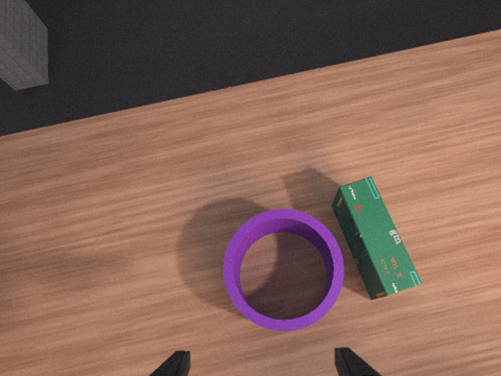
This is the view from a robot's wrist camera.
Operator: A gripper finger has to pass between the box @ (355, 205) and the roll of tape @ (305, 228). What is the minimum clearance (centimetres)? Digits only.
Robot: 1.7
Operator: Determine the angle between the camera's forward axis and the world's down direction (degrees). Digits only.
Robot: 20
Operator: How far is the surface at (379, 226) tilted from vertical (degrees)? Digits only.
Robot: 90
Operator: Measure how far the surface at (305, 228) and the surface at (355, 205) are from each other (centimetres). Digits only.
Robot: 4.4
